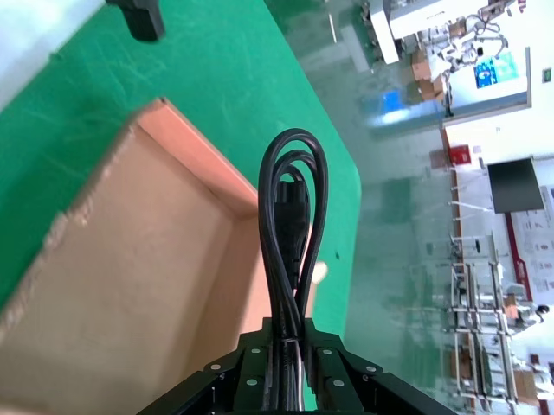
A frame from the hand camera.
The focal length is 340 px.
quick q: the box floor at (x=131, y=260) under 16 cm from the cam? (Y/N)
N.

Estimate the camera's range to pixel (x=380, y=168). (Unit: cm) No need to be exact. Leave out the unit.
341

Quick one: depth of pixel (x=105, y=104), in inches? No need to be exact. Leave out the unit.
12

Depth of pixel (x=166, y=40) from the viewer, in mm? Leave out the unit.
379

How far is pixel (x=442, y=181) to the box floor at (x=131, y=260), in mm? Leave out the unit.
6269

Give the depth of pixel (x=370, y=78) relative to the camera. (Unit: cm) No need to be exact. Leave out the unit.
358

